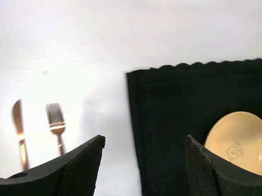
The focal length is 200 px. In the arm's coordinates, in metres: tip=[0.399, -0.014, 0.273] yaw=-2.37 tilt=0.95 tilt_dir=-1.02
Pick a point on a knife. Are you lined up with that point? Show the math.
Knife: at (19, 135)
Where the gripper would land if it went straight down: (109, 129)
Gap right in the image ~ -0.160 m
Gap up in the image ~ -0.012 m
Image right, in the arm's axes = (cos(yaw), sin(yaw)) = (cos(-2.37), sin(-2.37)) = (-0.717, -0.697)
Image up, in the arm's axes = (-sin(yaw), cos(yaw)) = (0.697, -0.717)
Move = gap right * image right + gap up * image up = -0.160 * (-0.717, -0.697) + (-0.012) * (0.697, -0.717) = (0.106, 0.120) m
Target = tip + move = (0.399, -0.014) + (0.106, 0.120) = (0.505, 0.106) m
Distance to move = sqrt(0.106**2 + 0.120**2) = 0.160 m
Lined up (within 0.02 m)? 0.160 >= 0.02, so no
